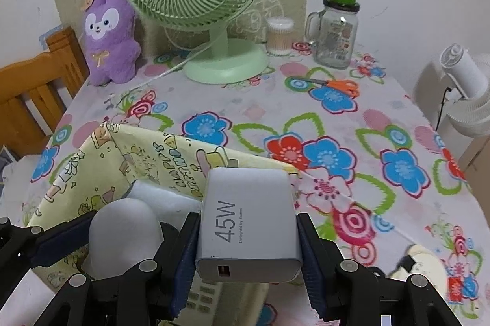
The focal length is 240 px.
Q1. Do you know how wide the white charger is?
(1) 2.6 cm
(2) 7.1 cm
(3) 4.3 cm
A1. 3

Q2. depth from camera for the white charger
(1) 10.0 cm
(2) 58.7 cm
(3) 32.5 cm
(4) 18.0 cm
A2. 1

